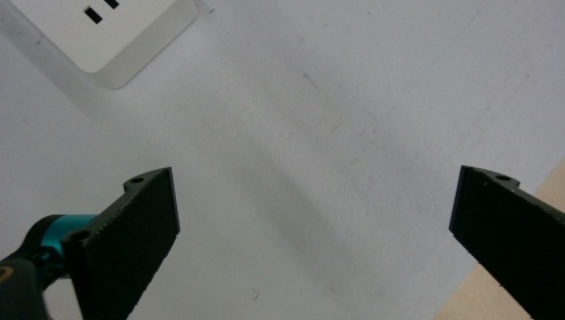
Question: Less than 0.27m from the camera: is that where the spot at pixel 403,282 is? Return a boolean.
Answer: true

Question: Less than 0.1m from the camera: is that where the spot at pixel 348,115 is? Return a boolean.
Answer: false

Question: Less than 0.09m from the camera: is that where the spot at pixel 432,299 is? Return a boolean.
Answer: false

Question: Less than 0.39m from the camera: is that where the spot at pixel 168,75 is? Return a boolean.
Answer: true

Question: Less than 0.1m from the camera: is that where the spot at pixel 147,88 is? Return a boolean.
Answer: false

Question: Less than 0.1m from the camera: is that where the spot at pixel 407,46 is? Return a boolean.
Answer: false

